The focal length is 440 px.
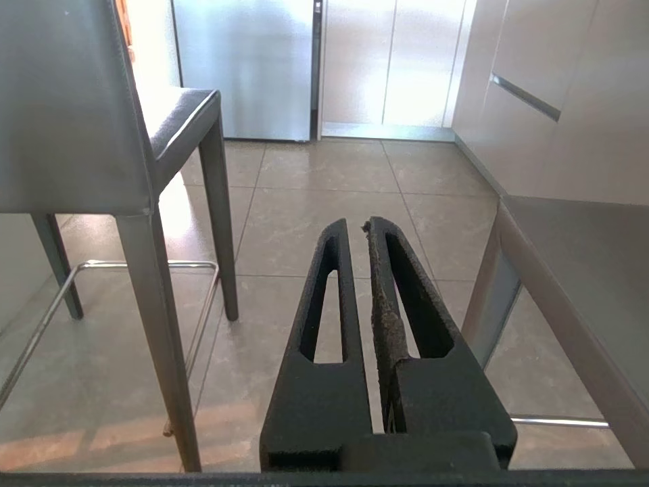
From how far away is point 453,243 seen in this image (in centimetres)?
146.8

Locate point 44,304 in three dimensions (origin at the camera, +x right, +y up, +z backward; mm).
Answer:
(-722, -156, -1119)

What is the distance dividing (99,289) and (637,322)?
120.8cm

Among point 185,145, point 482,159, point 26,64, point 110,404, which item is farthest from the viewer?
point 482,159

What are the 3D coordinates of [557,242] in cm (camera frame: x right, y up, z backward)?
(21.9, 0.1, -40.4)

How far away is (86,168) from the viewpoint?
442mm

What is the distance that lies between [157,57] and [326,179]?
3.311ft

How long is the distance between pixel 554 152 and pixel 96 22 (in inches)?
50.43

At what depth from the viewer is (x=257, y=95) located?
2.114m

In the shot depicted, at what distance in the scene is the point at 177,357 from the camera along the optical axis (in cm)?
60.3

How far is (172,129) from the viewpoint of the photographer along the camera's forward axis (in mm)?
602

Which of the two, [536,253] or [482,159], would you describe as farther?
[482,159]

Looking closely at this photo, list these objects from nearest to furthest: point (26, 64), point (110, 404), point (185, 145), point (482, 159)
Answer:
1. point (26, 64)
2. point (185, 145)
3. point (110, 404)
4. point (482, 159)

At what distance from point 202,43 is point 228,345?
1538 mm

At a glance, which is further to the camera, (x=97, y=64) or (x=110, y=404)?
(x=110, y=404)

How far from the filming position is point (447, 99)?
2178mm

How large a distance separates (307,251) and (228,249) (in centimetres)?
45.6

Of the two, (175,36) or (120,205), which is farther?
(175,36)

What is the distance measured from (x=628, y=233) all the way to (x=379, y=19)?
1.852 meters

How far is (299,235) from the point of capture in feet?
4.832

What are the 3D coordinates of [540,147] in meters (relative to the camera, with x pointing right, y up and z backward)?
(0.689, 0.307, -1.374)

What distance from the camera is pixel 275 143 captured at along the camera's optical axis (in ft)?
7.291

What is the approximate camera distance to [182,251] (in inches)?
53.72
